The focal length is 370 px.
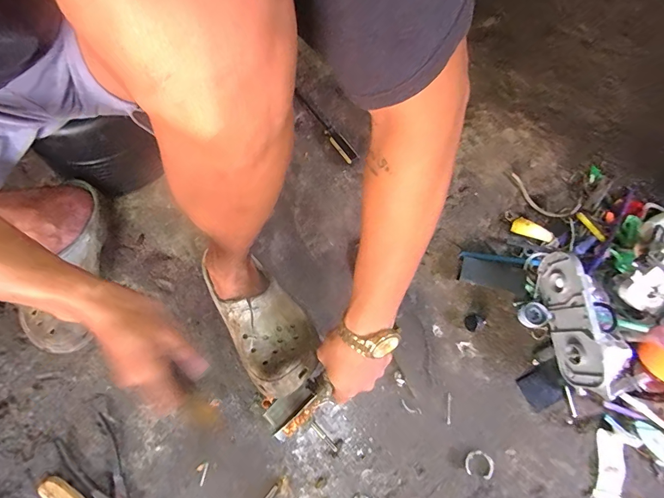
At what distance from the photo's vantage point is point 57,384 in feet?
1.793

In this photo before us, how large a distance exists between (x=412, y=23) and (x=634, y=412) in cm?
59.1

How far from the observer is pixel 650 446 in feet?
1.692

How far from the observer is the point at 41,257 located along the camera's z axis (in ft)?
1.083

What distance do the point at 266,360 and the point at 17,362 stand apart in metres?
0.404

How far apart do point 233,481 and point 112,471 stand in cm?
17.0

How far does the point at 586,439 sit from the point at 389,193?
1.576ft

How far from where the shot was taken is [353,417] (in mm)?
549

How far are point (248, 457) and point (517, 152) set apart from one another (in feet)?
2.187

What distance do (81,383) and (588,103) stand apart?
0.981 metres

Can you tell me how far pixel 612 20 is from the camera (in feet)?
2.517

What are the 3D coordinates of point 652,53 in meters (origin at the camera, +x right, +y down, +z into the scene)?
(0.592, -0.362, 0.725)

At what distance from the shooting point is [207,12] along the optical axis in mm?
142

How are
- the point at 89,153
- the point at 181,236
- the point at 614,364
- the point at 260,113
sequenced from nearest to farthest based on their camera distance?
the point at 260,113 < the point at 614,364 < the point at 89,153 < the point at 181,236

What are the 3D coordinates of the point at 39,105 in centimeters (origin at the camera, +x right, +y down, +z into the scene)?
(-31.6, -15.4, 38.7)

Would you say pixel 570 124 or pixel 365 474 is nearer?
pixel 365 474

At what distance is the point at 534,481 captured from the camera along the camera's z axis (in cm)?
51.7

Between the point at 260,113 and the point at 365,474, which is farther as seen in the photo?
the point at 365,474

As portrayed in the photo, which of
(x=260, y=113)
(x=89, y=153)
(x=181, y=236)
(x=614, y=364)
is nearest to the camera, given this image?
(x=260, y=113)

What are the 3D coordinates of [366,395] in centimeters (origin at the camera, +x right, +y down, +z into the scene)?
(4.9, 21.7, 55.8)

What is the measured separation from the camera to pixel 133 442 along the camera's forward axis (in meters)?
0.529

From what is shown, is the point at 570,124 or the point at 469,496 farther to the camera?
the point at 570,124

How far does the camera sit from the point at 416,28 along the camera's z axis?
0.218m
